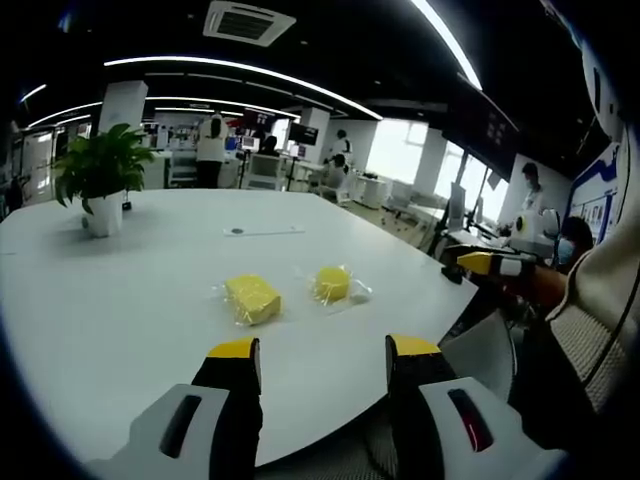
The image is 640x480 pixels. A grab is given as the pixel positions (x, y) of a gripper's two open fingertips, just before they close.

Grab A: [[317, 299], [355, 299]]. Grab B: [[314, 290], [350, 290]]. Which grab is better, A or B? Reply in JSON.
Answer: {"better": "B", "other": "slips"}

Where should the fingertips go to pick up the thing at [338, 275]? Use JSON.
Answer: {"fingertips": [[312, 281], [350, 292]]}

